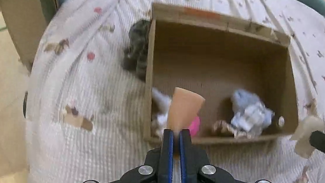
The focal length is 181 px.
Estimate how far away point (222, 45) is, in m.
0.346
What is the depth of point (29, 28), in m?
0.584
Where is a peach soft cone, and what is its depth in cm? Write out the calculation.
Pixel: (185, 108)
Edges: (178, 131), (190, 91)
Size in the image = √((190 − 178)² + (131 − 91)²) = 42 px
Real size ≈ 3.2 cm
Depth = focal length × real size / size in the image = 181 × 3.2 / 42 = 13.8 cm
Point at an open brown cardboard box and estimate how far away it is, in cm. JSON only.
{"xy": [291, 89], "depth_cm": 31.5}
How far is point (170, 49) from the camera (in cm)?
36.3
